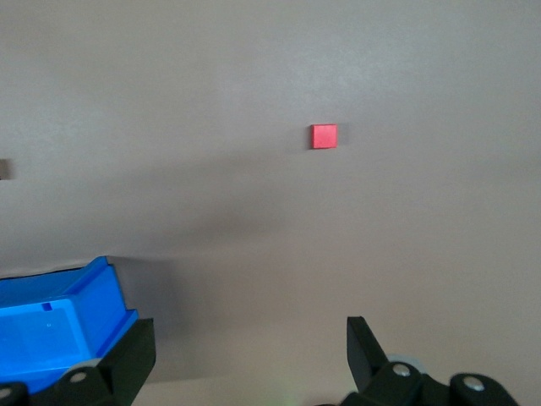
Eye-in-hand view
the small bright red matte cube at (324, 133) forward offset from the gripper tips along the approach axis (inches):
14.0
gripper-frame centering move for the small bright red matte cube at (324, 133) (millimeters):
right: 93, up: 129
